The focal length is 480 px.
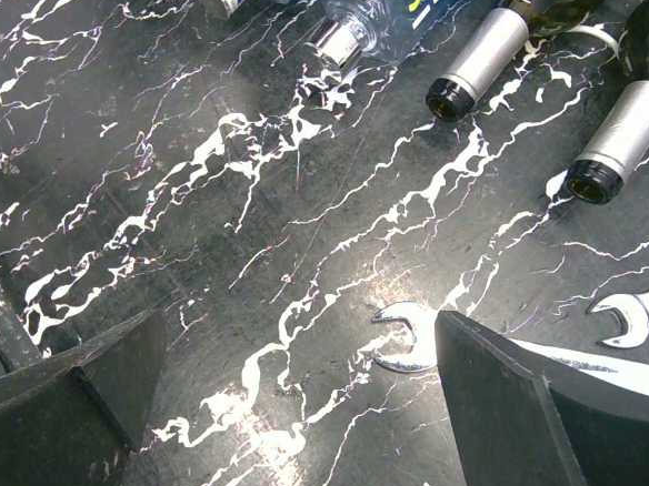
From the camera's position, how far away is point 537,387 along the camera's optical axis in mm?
85

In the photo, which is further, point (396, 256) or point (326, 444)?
point (396, 256)

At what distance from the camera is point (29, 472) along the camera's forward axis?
7.3 cm

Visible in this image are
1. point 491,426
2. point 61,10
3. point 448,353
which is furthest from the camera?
point 61,10

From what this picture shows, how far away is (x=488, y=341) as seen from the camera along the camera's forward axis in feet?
0.370

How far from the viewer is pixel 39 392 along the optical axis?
80 mm

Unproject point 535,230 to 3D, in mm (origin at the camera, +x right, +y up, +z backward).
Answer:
(134, 8, -313)

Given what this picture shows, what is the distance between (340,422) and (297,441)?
0.095 feet

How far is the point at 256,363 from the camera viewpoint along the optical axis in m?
0.305

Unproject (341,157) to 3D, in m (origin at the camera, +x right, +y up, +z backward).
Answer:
(0.012, 0.060, -0.338)

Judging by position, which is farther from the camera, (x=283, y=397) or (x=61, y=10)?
(x=61, y=10)

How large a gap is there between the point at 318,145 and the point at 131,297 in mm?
167

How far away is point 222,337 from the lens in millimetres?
311

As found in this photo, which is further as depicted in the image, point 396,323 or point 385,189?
point 385,189

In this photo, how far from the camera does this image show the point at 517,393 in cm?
9.2

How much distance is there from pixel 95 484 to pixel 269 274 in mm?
226

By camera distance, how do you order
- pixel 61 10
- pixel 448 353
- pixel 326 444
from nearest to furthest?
pixel 448 353, pixel 326 444, pixel 61 10

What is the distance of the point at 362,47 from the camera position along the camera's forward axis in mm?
309

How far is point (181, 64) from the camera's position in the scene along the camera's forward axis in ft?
1.214

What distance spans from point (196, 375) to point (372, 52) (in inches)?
9.55

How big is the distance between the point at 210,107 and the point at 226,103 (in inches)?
0.47

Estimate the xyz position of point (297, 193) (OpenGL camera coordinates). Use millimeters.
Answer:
(-19, 34, -333)

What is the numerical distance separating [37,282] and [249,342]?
162 mm
